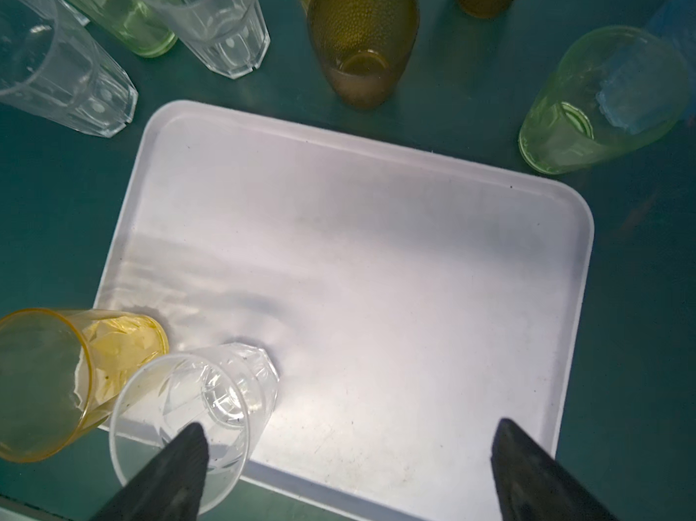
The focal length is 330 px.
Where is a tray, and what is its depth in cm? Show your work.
Pixel: (395, 265)
Opposite edges: (107, 257), (566, 385)
Apparent span = sqrt((566 - 107)**2 + (385 - 257)**2) = 477 px
Physical span ~ 39.2 cm
Distance = focal length * physical span / apparent span = 330 * 39.2 / 477 = 27.1 cm
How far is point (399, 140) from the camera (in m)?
0.288
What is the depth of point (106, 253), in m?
0.299
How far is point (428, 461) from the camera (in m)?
0.262
